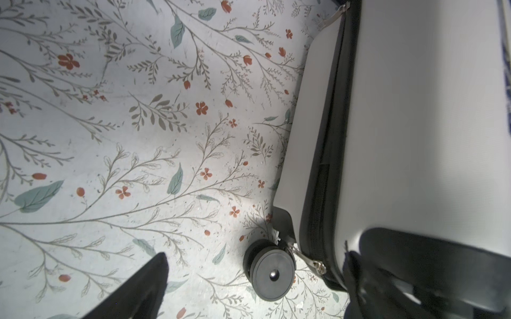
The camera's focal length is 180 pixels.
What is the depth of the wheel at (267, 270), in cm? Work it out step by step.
True span ≈ 6.8 cm
Endpoints: (244, 257), (291, 284)
Apparent span = √((291 - 244)² + (284 - 257)²) = 54 px
Distance from the camera = focal length × true span / apparent span = 180 × 6.8 / 54 = 22.7 cm
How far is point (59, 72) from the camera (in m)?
0.168
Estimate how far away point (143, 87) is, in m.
0.202
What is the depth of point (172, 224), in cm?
20.6
